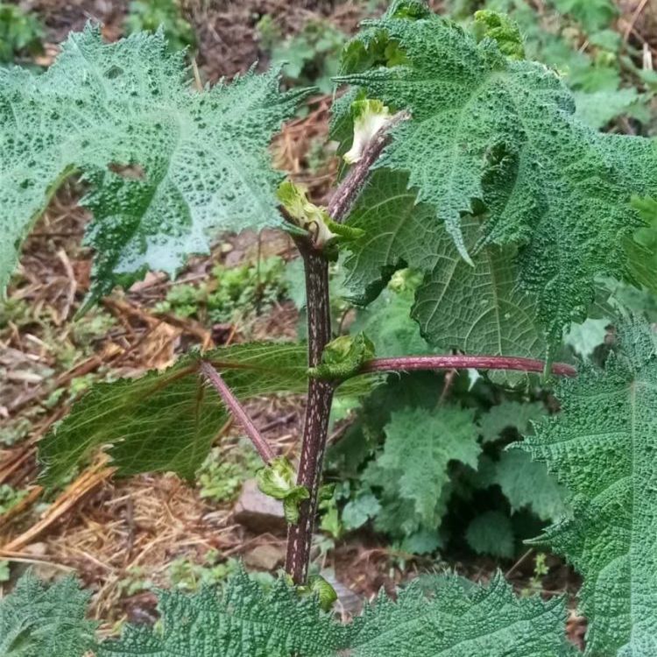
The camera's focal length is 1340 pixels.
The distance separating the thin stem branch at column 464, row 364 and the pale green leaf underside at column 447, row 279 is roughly 11.9cm.
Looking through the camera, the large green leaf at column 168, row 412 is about 106.3cm away.
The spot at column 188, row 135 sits 85.7cm from the camera.
